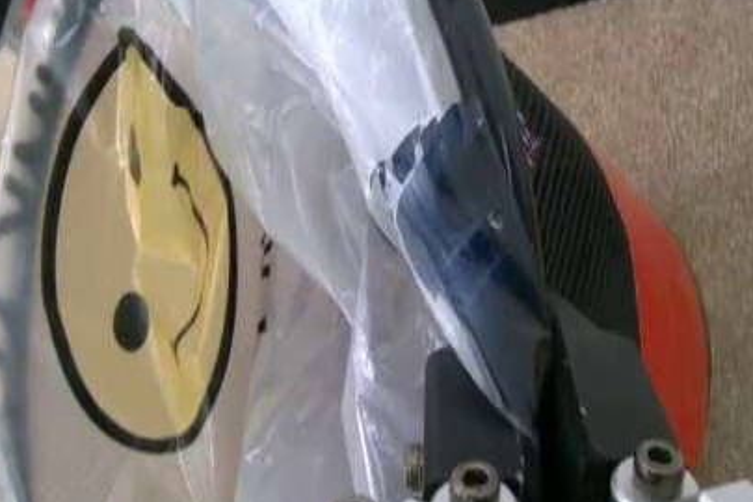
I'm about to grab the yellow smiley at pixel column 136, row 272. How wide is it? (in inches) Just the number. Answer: 2.5
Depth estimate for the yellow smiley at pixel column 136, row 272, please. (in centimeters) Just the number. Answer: 21.2
